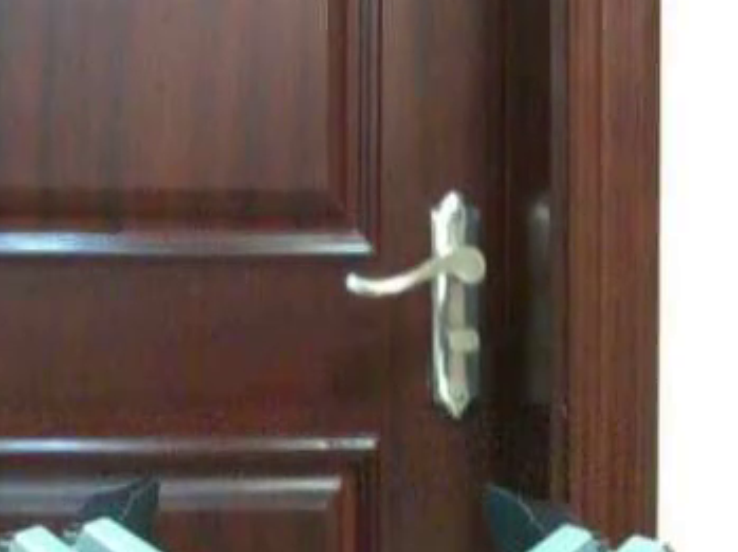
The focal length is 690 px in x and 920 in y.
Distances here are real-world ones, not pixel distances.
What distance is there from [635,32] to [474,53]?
14.0cm

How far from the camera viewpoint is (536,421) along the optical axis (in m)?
0.567

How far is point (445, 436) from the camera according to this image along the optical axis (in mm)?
622

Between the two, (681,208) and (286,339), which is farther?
(286,339)

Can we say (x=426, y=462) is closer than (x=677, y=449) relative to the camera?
No

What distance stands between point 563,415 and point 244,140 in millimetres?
309

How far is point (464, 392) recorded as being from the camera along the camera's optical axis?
0.613 meters

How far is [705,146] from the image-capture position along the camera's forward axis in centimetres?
55.4

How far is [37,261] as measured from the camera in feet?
1.855

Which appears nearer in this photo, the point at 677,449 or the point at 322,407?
the point at 677,449

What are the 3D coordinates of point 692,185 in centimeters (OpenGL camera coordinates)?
(24.3, 5.2, -55.2)

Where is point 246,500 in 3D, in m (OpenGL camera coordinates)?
(-0.108, -0.147, -0.597)

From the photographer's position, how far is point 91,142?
0.573 metres

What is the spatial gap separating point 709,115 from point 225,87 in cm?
38.5

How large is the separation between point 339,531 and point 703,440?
0.293m

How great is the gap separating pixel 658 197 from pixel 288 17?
1.034ft

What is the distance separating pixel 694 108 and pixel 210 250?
39.2 cm

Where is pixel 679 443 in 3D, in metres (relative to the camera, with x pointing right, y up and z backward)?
(0.233, -0.094, -0.551)

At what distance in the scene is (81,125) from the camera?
572mm

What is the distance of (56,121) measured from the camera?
568 mm

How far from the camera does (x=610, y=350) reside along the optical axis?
52.6 centimetres
